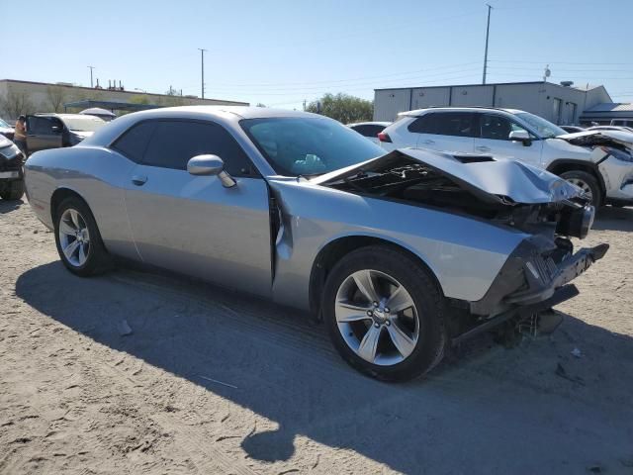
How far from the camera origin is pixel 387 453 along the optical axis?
2.52 meters

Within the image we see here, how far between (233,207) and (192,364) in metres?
1.09

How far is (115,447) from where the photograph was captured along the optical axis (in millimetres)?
2562

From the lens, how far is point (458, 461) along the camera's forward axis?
2461mm

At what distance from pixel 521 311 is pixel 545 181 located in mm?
895

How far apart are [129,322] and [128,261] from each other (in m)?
0.82

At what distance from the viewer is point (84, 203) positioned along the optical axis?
4793mm

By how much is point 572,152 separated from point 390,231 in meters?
6.52

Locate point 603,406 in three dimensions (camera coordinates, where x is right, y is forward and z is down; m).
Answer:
(1.63, 2.95, 0.95)

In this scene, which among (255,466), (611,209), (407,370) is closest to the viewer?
(255,466)

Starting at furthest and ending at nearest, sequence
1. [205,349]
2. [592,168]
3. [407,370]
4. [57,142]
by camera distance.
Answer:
[57,142], [592,168], [205,349], [407,370]

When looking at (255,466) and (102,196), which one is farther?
(102,196)

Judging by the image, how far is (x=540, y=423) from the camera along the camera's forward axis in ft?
9.11

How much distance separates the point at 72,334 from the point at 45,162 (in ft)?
6.95

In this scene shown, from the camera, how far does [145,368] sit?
336cm

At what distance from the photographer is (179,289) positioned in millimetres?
4723

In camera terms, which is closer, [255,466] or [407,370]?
[255,466]

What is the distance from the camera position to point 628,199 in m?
8.16

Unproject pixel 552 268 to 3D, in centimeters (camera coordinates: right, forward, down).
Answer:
(134, 295, 18)

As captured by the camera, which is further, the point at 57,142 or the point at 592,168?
the point at 57,142

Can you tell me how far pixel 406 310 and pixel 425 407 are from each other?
55 centimetres

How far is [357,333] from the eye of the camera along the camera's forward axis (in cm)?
331

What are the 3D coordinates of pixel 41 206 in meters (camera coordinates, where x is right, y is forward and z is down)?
(-2.77, 5.25, -0.31)
